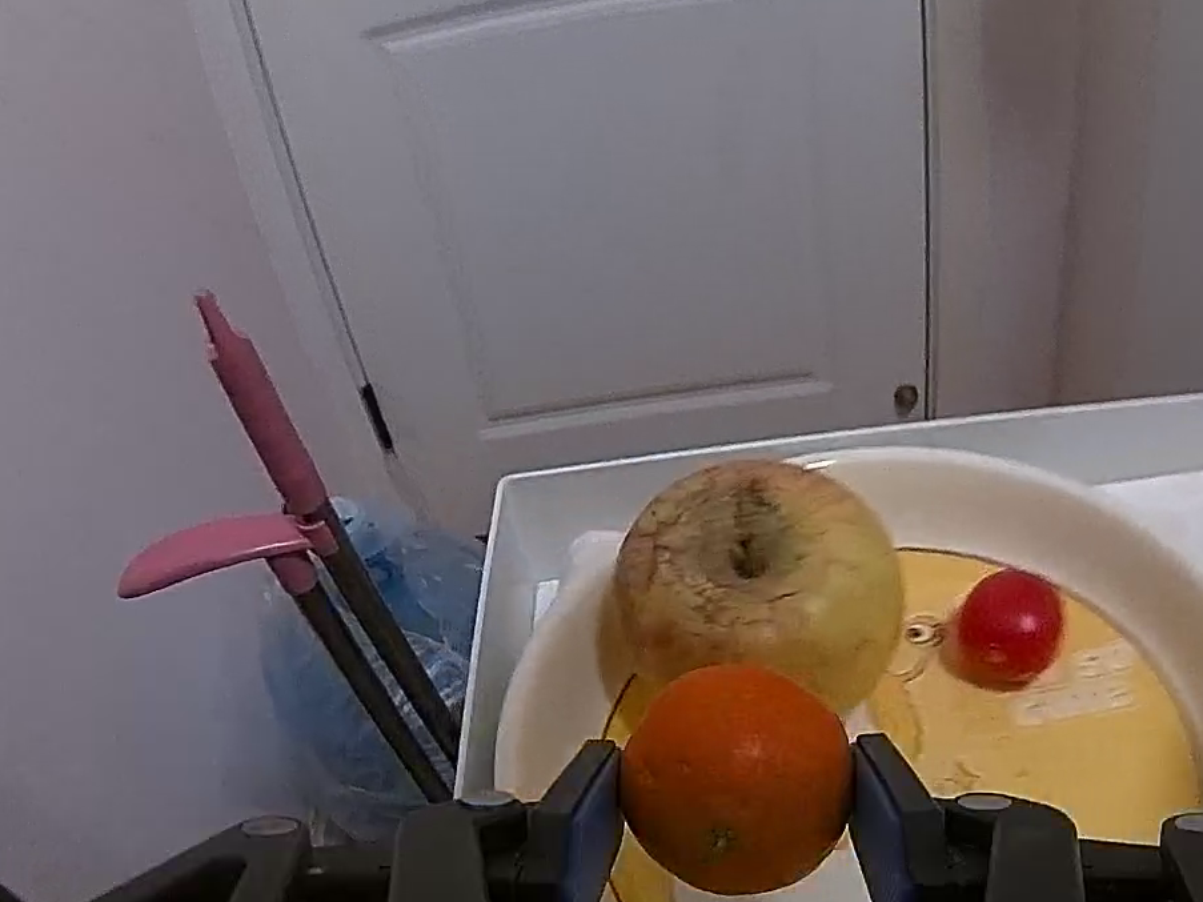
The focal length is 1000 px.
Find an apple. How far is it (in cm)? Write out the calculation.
Pixel: (770, 566)
Edges: (618, 554), (903, 603)
Apparent size = sqrt((903 - 618)^2 + (603 - 554)^2) = 289 px
Actual size ≈ 7.0 cm
Distance = focal length * actual size / apparent size = 1000 * 7.0 / 289 = 24.2 cm
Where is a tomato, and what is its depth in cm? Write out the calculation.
Pixel: (1007, 626)
Edges: (993, 686), (1022, 571)
Apparent size = sqrt((1022 - 993)^2 + (686 - 571)^2) = 119 px
Actual size ≈ 3.3 cm
Distance = focal length * actual size / apparent size = 1000 * 3.3 / 119 = 27.7 cm
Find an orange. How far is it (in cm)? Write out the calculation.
Pixel: (734, 770)
Edges: (642, 717), (833, 844)
Apparent size = sqrt((833 - 642)^2 + (844 - 717)^2) = 229 px
Actual size ≈ 3.3 cm
Distance = focal length * actual size / apparent size = 1000 * 3.3 / 229 = 14.4 cm
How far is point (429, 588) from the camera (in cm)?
83.1
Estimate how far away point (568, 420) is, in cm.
134.5
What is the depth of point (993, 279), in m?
1.253
